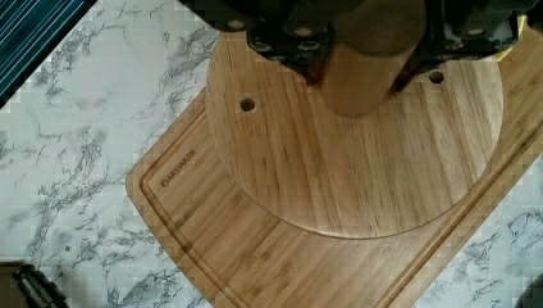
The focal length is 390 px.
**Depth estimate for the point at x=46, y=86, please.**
49.1 cm

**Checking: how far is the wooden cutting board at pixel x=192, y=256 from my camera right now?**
39.4 cm

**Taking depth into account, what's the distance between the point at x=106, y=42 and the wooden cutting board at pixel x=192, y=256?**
28.2 cm

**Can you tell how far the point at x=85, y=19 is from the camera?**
49.9 cm

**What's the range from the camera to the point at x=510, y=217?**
36.8 cm

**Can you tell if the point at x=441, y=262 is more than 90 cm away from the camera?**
no

